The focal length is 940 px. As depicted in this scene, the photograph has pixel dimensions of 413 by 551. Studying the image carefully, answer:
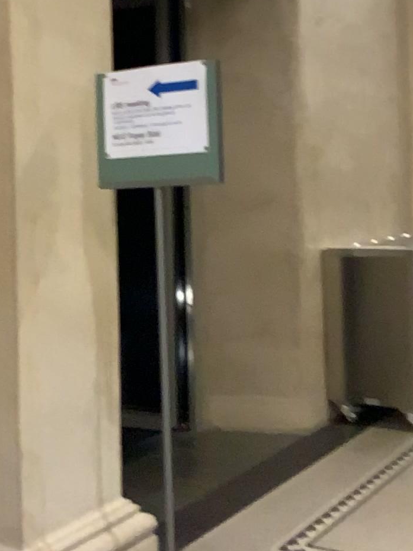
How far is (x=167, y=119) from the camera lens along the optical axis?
304 cm

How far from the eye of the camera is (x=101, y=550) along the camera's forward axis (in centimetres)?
334

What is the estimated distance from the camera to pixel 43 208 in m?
3.18

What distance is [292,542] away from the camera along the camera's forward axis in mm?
3804

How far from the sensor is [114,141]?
3.13 m

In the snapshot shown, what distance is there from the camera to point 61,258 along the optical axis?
3259 millimetres

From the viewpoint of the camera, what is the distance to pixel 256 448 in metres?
5.11

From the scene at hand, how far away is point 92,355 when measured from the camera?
3417 millimetres

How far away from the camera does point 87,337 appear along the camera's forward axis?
3.39m
